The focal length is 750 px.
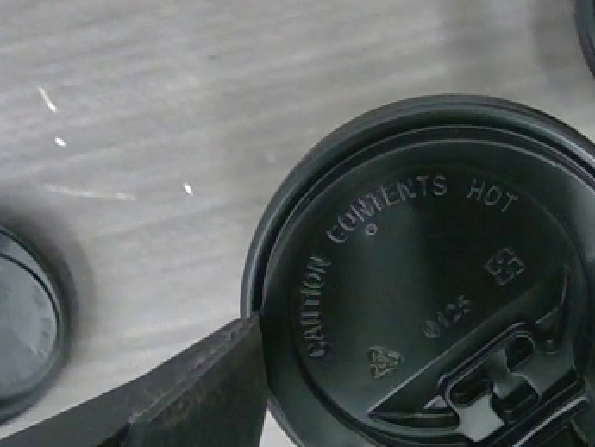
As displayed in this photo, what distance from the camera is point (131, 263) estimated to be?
0.332 m

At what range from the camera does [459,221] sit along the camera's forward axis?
0.453ft

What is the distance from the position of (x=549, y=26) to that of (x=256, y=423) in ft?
0.680

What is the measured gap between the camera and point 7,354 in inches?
13.45

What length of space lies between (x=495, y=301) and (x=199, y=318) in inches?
8.05

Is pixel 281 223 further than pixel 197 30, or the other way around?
pixel 197 30

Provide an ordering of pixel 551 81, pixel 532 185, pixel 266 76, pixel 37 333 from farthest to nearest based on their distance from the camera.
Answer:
pixel 37 333 > pixel 266 76 > pixel 551 81 > pixel 532 185

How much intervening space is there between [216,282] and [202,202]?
0.033m

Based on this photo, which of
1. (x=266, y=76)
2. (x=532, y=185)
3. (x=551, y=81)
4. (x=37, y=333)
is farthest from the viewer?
(x=37, y=333)

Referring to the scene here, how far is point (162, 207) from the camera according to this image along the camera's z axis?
12.83 inches

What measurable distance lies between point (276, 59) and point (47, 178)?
0.108m

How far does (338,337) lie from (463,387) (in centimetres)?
2.6

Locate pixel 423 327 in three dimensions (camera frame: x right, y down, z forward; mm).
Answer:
(24, 20, 143)

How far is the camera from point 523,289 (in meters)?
0.137

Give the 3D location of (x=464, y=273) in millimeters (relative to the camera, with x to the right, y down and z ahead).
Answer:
(32, 10, 139)

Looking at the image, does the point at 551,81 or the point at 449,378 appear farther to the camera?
the point at 551,81

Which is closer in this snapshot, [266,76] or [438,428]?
[438,428]

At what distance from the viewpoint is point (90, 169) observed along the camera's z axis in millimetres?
332

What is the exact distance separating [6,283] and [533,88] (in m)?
0.229

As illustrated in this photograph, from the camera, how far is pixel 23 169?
0.339m

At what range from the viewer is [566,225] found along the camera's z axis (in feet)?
0.438

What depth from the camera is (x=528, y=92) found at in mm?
284

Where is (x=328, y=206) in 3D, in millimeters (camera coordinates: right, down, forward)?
(6, -3, 143)
